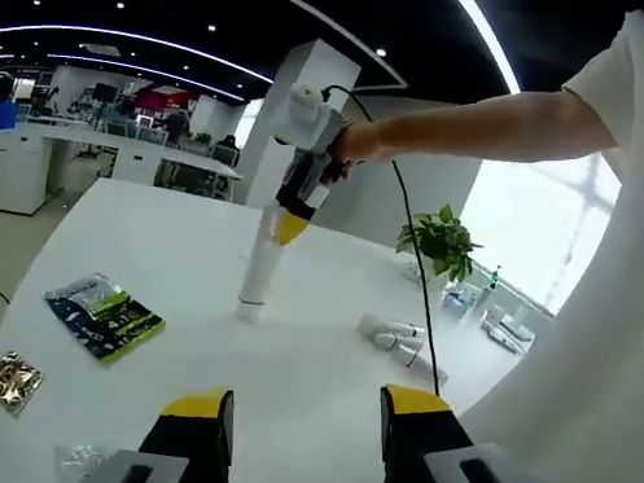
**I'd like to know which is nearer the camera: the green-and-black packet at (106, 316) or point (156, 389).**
Point (156, 389)

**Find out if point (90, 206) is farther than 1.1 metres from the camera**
No

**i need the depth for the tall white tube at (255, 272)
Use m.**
0.391 metres

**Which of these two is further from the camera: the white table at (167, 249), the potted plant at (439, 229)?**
The potted plant

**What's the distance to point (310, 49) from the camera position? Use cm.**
248.9 centimetres

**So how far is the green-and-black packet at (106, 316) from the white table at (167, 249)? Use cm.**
27.2 centimetres

